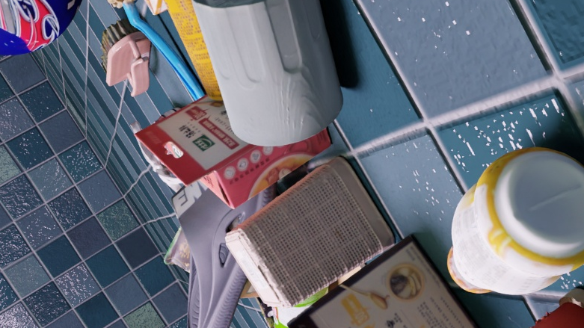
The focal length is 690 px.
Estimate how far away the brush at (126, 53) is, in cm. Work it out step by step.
Opposite edges: (131, 25), (131, 94)
True span across the view ≈ 9.3 cm
Span in the image = 94 − 25 = 69 px
Depth = focal length × true span / span in the image = 690 × 9.3 / 69 = 93.0 cm
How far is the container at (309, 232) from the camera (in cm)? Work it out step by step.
Opposite edges: (246, 275), (370, 197)
True span across the view ≈ 12.8 cm
Span in the image = √((370 − 246)² + (275 − 197)²) = 146 px
Depth = focal length × true span / span in the image = 690 × 12.8 / 146 = 60.5 cm
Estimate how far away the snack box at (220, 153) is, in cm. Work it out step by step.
Opposite edges: (135, 133), (330, 144)
True span across the view ≈ 16.7 cm
Span in the image = √((330 − 135)² + (144 − 133)²) = 195 px
Depth = focal length × true span / span in the image = 690 × 16.7 / 195 = 59.1 cm
